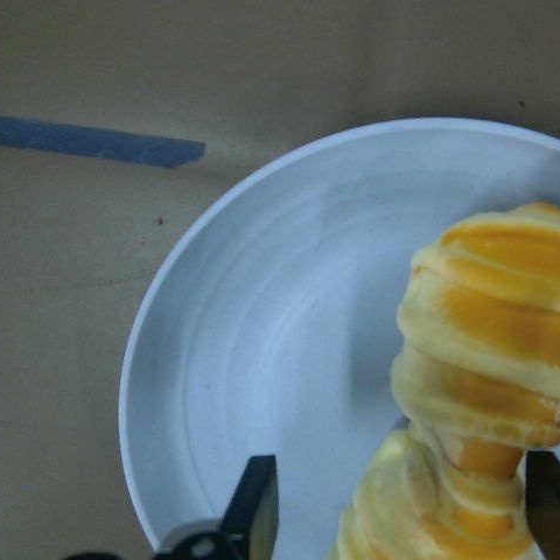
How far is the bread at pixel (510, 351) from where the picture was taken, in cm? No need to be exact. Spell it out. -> Fourteen centimetres
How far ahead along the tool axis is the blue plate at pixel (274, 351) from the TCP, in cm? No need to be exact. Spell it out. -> Four centimetres
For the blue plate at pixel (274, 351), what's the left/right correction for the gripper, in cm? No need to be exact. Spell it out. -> Left four centimetres
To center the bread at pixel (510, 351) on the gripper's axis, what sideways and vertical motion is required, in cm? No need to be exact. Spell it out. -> Right three centimetres / up four centimetres
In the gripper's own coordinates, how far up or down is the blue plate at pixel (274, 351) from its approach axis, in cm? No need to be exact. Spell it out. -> Up three centimetres
